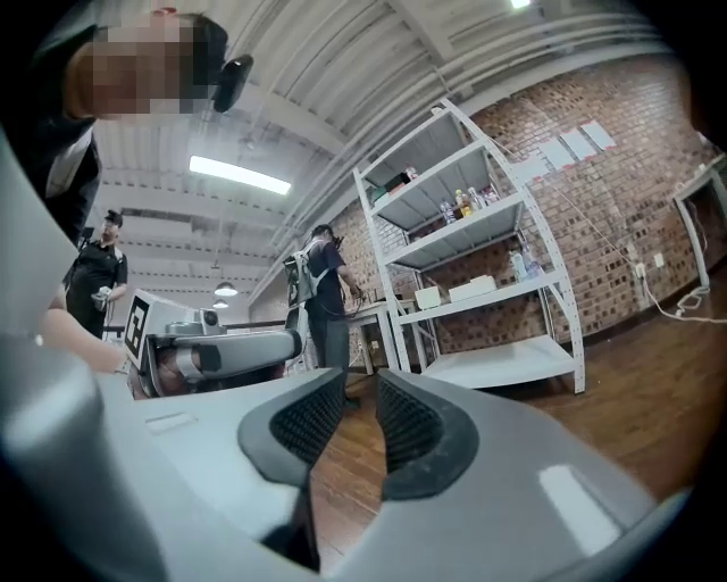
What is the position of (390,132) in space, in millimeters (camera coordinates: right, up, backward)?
(292, 1693, -1464)

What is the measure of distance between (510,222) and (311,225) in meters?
2.963

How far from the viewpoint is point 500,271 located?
109.4 cm

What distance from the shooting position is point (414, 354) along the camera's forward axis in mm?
1627

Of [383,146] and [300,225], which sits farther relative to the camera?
[300,225]

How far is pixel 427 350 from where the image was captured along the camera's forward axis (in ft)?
4.812

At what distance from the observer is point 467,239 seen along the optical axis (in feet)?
3.488

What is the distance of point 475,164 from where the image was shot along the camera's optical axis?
2.774 feet

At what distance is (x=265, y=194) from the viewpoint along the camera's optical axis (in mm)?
2311

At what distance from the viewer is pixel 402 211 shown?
1.288m

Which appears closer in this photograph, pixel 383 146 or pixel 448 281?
pixel 448 281

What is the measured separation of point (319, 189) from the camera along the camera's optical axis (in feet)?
7.577

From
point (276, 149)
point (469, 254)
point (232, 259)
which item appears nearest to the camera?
point (469, 254)

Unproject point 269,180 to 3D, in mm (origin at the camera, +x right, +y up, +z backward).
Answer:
(-1034, 1200, -1572)

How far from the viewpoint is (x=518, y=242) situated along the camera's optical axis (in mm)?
988

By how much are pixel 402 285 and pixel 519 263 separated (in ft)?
3.408

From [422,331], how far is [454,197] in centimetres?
111.3

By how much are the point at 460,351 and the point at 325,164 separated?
272.1 centimetres

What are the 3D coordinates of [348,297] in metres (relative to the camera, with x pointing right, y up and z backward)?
(-0.201, -0.116, -2.265)

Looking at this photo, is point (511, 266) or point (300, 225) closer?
point (511, 266)

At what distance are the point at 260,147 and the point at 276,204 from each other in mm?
1100

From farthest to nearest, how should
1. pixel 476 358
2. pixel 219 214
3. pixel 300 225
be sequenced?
pixel 300 225
pixel 219 214
pixel 476 358

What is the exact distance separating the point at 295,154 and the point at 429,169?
1.857 m
